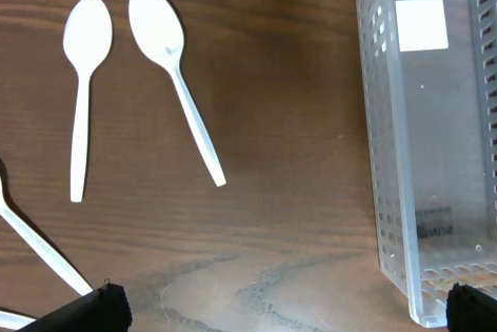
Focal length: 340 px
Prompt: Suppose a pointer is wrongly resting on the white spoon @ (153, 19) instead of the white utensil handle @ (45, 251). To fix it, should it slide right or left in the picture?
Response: Left.

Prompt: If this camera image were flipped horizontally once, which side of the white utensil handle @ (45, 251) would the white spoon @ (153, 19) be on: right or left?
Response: Left.

